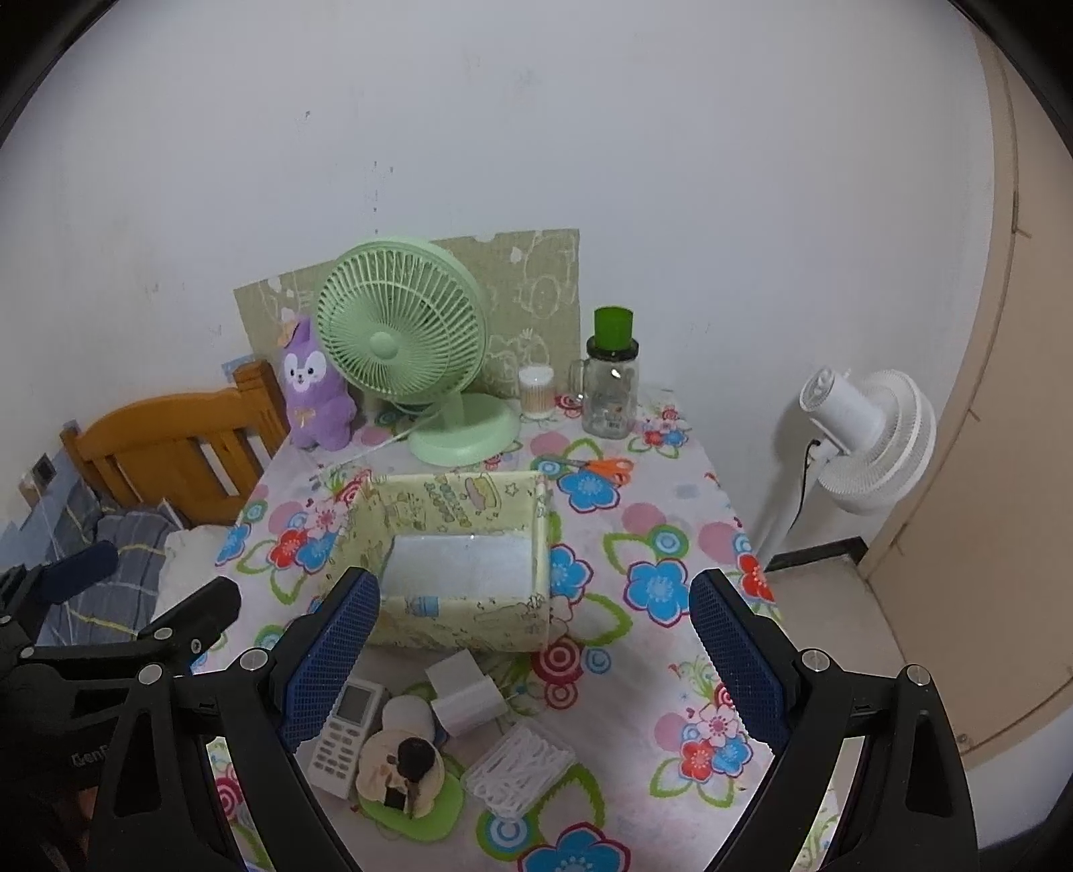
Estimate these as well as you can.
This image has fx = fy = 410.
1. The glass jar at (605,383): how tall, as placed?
13.4 cm
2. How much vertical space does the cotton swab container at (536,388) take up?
7.4 cm
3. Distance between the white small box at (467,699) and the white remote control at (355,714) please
11.3 cm
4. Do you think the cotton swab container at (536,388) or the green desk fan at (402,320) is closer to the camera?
the green desk fan
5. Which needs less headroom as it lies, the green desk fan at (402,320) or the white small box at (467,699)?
the white small box
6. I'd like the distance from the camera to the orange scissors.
55.3 cm
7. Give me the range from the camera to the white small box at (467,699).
29.0 cm
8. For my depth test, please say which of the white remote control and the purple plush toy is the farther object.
the purple plush toy
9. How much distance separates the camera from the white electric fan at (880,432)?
54.0 cm
